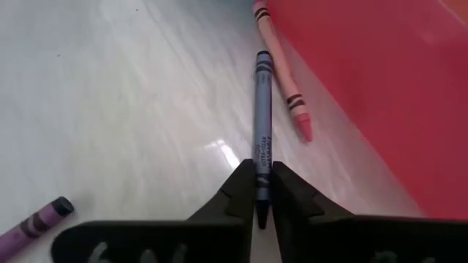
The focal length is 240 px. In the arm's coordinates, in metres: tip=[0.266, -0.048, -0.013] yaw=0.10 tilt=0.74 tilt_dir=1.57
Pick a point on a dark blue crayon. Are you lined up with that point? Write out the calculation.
Dark blue crayon: at (261, 109)
Where the gripper would land, going straight down: (258, 172)
Error right in the picture ≈ 0.000 m
Error up in the picture ≈ 0.025 m
Picture right, in the arm's axes = (cos(yaw), sin(yaw)) = (cos(0.10), sin(0.10)) = (0.995, 0.100)
Picture up, in the arm's axes = (-sin(yaw), cos(yaw)) = (-0.100, 0.995)
Move = error right × picture right + error up × picture up = 0.000 × (0.995, 0.100) + 0.025 × (-0.100, 0.995) = (-0.003, 0.025) m
Goal = tip + move = (0.266, -0.048) + (-0.003, 0.025) = (0.263, -0.023) m
Distance to move = √((-0.003)² + 0.025²) = 0.025 m
Lined up (within 0.02 m)? 0.025 ≥ 0.02, so no
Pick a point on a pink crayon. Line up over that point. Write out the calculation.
Pink crayon: at (281, 80)
Where the gripper would land, going straight down: (258, 172)
Error right in the picture ≈ 0.009 m
Error up in the picture ≈ 0.040 m
Picture right, in the arm's axes = (cos(yaw), sin(yaw)) = (cos(0.10), sin(0.10)) = (0.995, 0.100)
Picture up, in the arm's axes = (-sin(yaw), cos(yaw)) = (-0.100, 0.995)
Move = error right × picture right + error up × picture up = 0.009 × (0.995, 0.100) + 0.040 × (-0.100, 0.995) = (0.005, 0.041) m
Goal = tip + move = (0.266, -0.048) + (0.005, 0.041) = (0.271, -0.007) m
Distance to move = √(0.005² + 0.041²) = 0.041 m
Lined up to begin with (within 0.02 m)? 0.041 ≥ 0.02, so no
